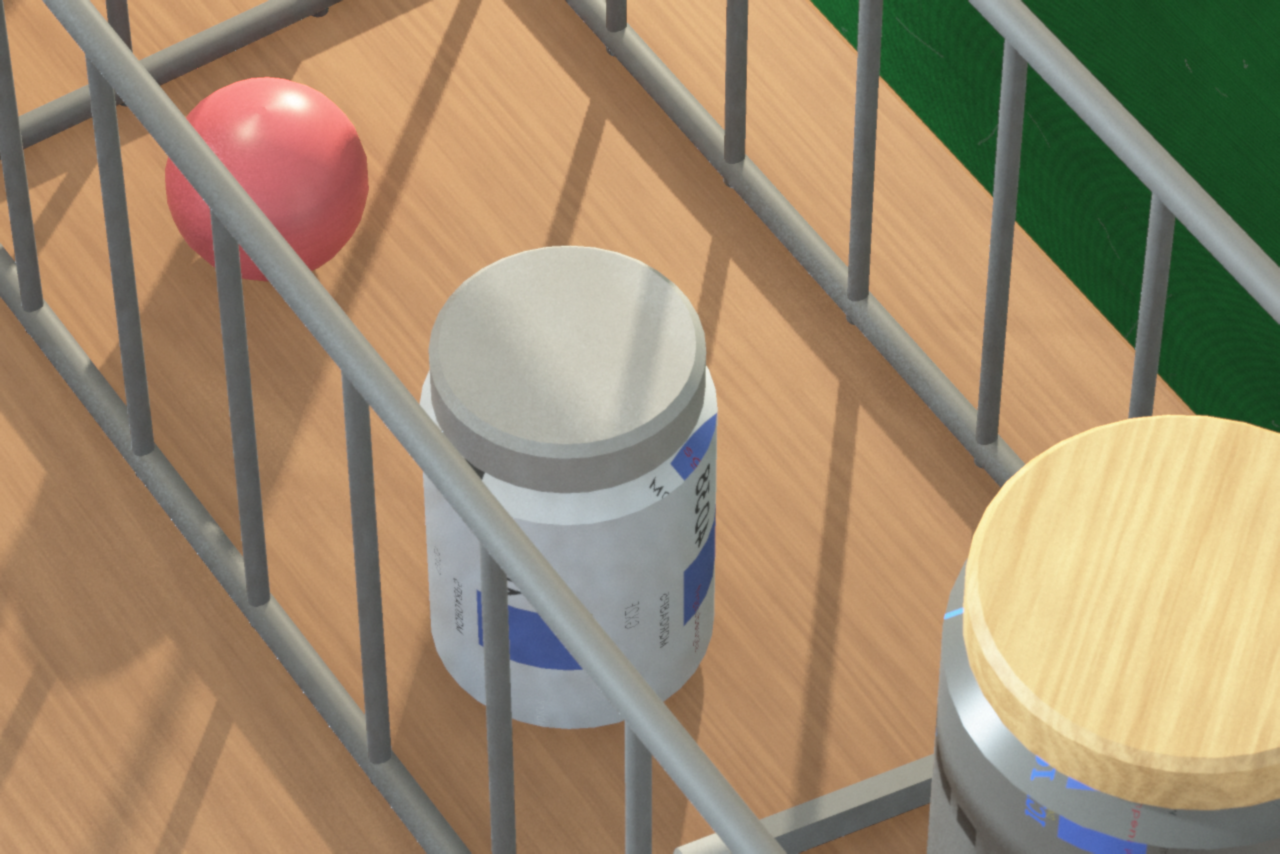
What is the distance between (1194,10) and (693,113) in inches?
17.99

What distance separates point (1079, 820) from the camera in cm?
94.7

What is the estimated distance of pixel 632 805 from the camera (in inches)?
38.41

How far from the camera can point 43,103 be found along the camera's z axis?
4.047 ft

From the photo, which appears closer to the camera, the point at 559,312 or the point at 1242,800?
the point at 1242,800

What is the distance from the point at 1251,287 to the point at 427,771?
21.2cm

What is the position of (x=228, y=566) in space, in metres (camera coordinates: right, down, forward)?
(-0.087, 0.030, 1.138)

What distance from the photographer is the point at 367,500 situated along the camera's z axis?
1.038 metres

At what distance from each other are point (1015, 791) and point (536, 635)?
16.4 centimetres

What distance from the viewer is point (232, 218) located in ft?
3.363

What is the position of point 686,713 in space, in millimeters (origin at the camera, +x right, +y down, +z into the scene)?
(10, 60, 1124)

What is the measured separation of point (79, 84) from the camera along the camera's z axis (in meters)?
1.237

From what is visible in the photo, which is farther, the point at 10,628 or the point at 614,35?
the point at 614,35

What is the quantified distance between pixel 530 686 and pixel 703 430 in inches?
2.78

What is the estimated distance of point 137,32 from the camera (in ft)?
4.093

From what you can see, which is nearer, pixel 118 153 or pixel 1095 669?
pixel 1095 669

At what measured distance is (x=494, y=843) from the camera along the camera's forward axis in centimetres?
105.7
